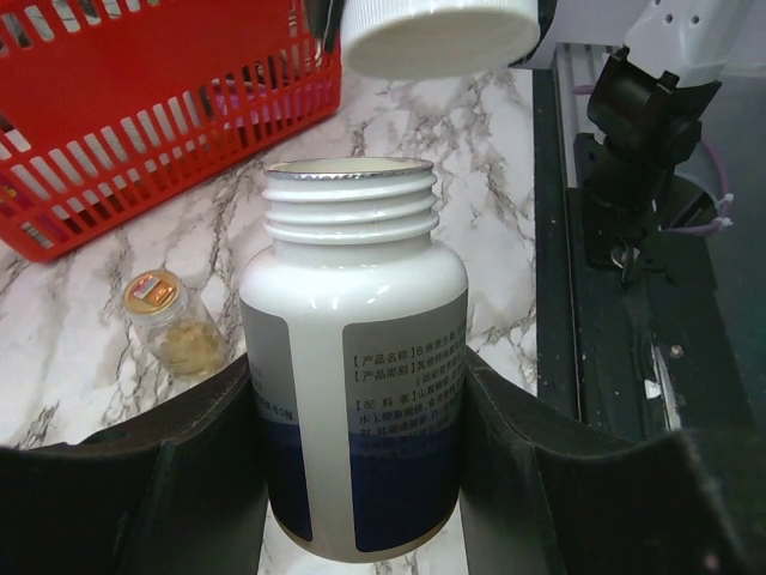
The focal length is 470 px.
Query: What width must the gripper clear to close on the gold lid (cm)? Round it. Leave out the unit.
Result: 4
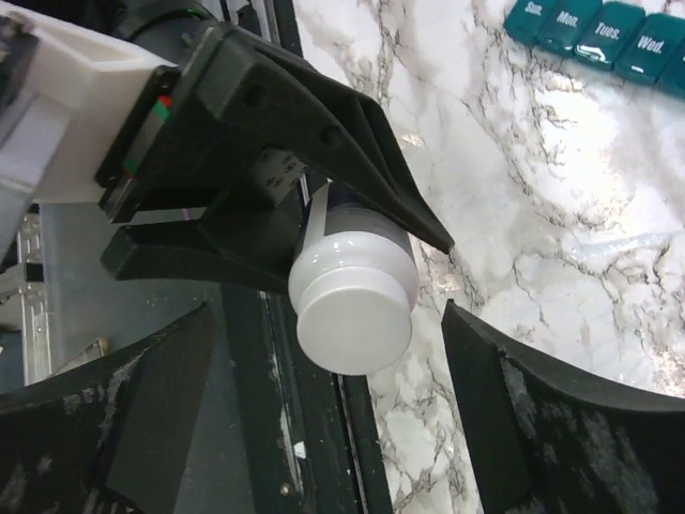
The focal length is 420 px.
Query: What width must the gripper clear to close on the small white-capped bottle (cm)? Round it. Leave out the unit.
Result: 5
